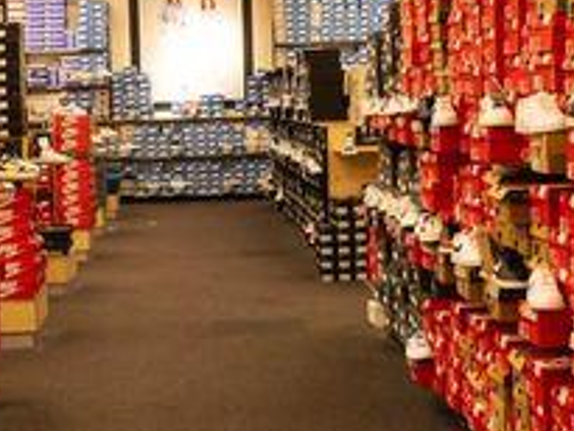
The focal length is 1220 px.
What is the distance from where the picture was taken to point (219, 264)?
38.2ft

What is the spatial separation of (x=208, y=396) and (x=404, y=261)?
1391 millimetres

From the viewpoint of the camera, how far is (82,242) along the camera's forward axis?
12010 millimetres

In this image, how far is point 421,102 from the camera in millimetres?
6399

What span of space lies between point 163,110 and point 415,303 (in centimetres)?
1253

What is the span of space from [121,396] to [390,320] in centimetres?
191

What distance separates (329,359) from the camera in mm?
7386

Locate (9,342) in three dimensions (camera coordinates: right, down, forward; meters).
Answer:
(-1.80, 0.83, 7.85)

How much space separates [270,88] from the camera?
16.5m

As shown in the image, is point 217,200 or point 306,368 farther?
point 217,200

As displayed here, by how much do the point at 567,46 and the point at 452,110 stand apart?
1397 mm

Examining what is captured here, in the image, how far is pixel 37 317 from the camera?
8.27m

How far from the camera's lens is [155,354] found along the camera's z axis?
7645mm

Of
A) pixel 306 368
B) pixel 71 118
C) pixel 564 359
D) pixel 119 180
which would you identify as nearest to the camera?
pixel 564 359

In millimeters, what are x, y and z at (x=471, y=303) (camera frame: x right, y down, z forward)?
(831, 398, 5587)

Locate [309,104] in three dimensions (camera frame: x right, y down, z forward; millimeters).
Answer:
(206, -1048, 11607)

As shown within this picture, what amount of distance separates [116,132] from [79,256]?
21.2 feet

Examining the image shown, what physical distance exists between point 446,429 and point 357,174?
4.73 m

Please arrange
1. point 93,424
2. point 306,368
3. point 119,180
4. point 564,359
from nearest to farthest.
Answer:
point 564,359 → point 93,424 → point 306,368 → point 119,180

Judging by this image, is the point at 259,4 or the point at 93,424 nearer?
the point at 93,424

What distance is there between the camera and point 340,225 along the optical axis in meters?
10.4

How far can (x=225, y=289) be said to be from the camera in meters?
10.1

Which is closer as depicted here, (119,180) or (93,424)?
(93,424)
